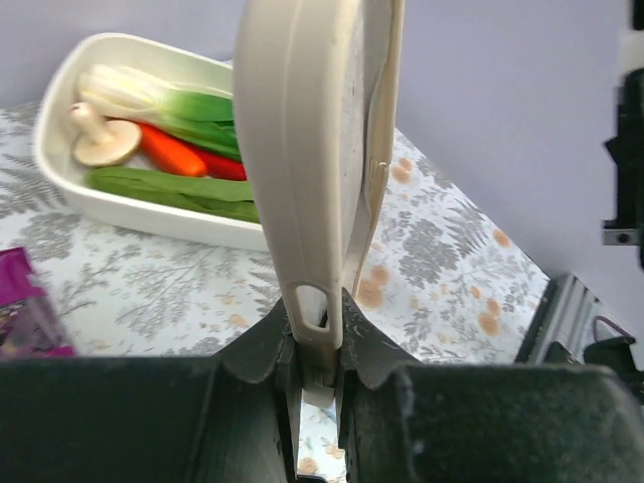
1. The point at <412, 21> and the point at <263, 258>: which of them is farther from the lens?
the point at <412, 21>
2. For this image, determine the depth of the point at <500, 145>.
around 77 cm
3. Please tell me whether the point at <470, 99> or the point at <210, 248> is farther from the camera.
the point at <470, 99>
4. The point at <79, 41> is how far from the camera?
around 48 cm
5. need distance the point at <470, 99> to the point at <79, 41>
around 66 cm
